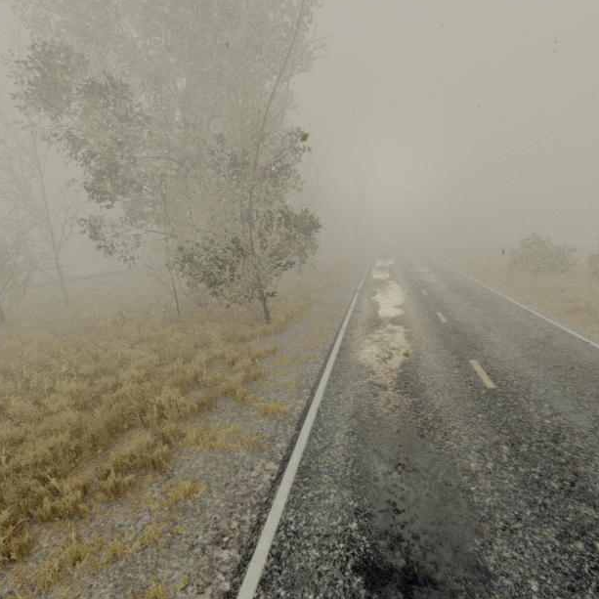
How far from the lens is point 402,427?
548 centimetres

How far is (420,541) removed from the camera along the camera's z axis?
11.3ft

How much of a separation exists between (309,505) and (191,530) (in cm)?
157

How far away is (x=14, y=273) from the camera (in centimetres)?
1680

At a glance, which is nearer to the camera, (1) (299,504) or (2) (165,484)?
(1) (299,504)

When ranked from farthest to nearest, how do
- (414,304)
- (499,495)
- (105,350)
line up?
(414,304) → (105,350) → (499,495)

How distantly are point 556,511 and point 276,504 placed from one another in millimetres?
3419

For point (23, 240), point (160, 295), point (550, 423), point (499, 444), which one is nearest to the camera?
point (499, 444)

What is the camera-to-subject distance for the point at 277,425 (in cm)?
620

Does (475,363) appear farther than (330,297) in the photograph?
No

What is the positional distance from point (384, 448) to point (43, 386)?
840cm

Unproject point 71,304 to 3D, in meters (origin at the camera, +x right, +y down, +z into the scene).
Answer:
(-14.85, 0.33, 20.59)

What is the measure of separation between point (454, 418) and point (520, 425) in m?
1.01

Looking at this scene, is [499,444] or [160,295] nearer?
[499,444]

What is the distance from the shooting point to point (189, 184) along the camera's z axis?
14.6 meters

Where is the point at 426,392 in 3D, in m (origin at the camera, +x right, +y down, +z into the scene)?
(2.69, 1.97, 6.56)

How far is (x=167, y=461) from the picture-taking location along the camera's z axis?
211 inches

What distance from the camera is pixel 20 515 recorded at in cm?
440

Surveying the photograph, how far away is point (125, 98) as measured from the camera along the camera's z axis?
9.63m

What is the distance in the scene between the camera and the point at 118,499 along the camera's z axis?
4.64m
